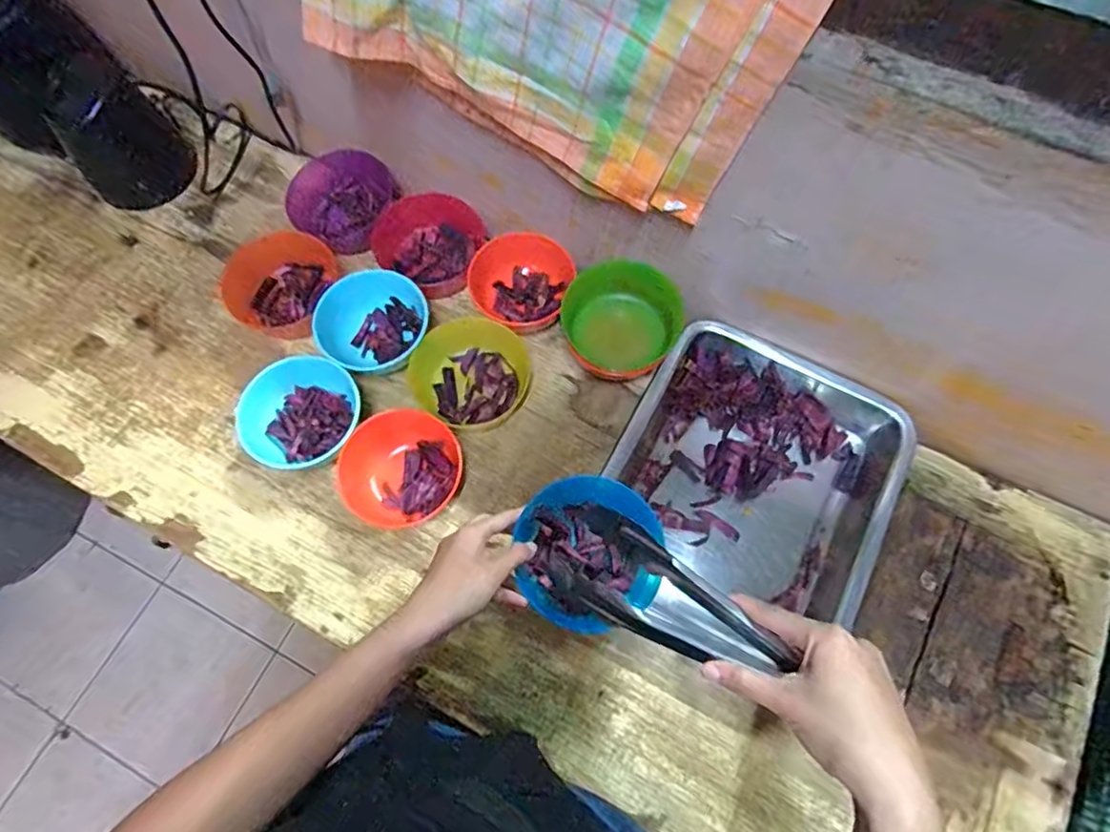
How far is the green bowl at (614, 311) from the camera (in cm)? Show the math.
Edges: (559, 319), (684, 319)
Actual span ≈ 12.6 cm
Span in the image = 684 - 559 = 125 px
Focal length ≈ 600 px
Depth = focal length * actual span / span in the image = 600 * 12.6 / 125 = 60.5 cm
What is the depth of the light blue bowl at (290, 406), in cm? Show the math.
Edges: (234, 411), (361, 411)
Actual span ≈ 12.2 cm
Span in the image = 361 - 234 = 127 px
Depth = focal length * actual span / span in the image = 600 * 12.2 / 127 = 57.6 cm
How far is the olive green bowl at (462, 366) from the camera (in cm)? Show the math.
Edges: (406, 373), (532, 373)
Actual span ≈ 12.7 cm
Span in the image = 532 - 406 = 126 px
Depth = focal length * actual span / span in the image = 600 * 12.7 / 126 = 60.5 cm
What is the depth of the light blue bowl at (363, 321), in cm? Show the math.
Edges: (311, 319), (429, 319)
Actual span ≈ 12.0 cm
Span in the image = 429 - 311 = 118 px
Depth = focal length * actual span / span in the image = 600 * 12.0 / 118 = 61.0 cm
